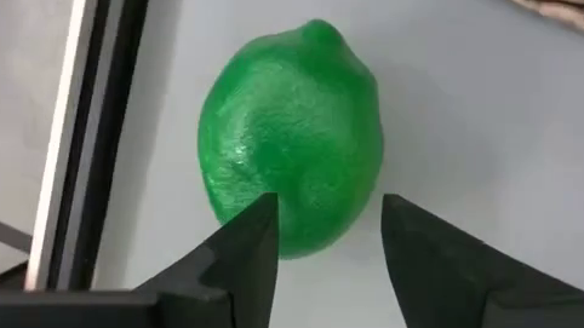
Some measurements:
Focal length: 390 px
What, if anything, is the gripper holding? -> The gripper isn't holding anything; its jaws are open near a lime-shaped object.
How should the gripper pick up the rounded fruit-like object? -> Centre the open jaws around its sides and close them gently so it doesn't roll or slip away.
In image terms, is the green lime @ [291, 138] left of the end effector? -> Yes.
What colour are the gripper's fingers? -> Black
